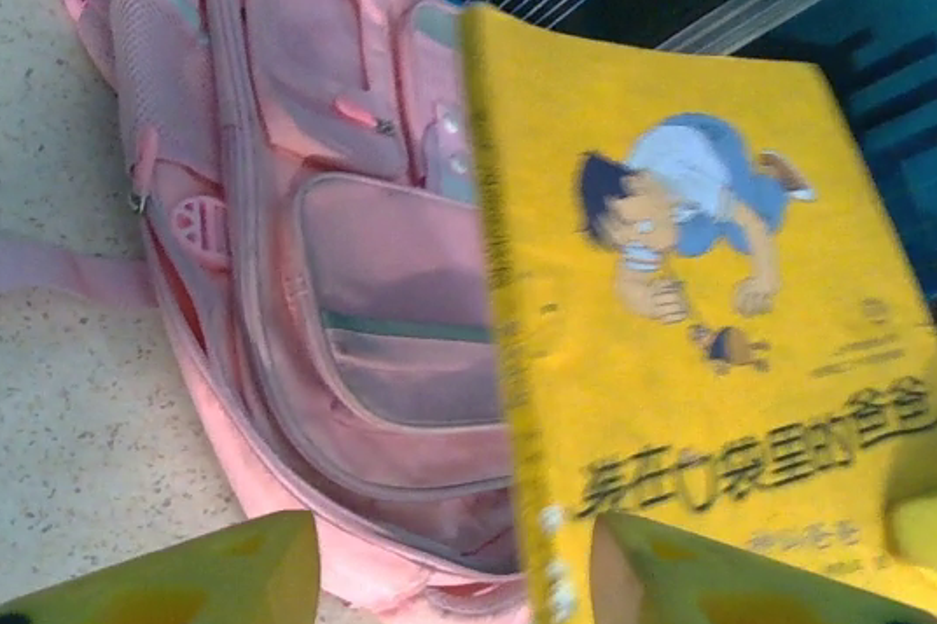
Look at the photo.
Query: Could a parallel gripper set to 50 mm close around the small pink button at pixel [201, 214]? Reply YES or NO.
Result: YES
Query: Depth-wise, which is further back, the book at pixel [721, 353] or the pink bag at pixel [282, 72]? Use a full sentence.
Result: Between the book at pixel [721, 353] and the pink bag at pixel [282, 72], the more distant from the lens is the pink bag.
